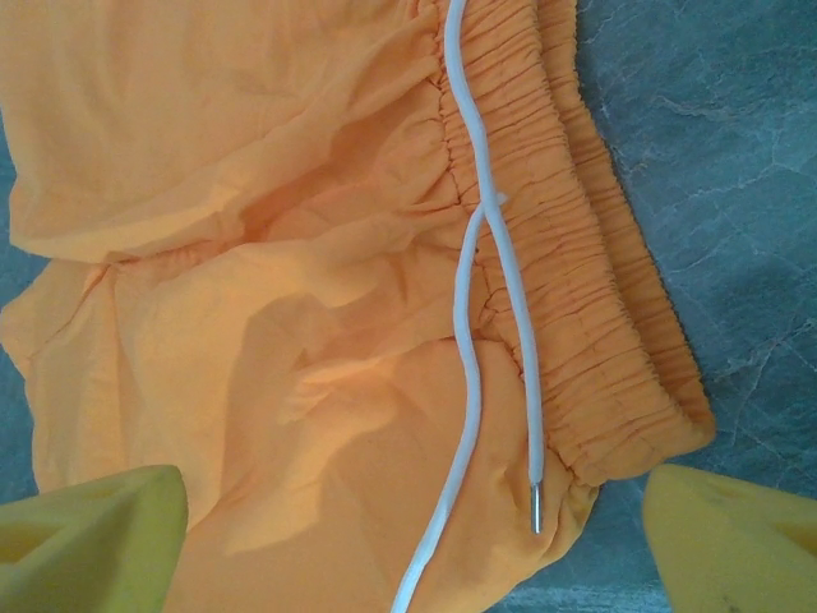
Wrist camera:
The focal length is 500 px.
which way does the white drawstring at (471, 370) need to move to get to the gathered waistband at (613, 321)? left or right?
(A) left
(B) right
B
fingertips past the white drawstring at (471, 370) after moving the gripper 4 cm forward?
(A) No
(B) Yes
A
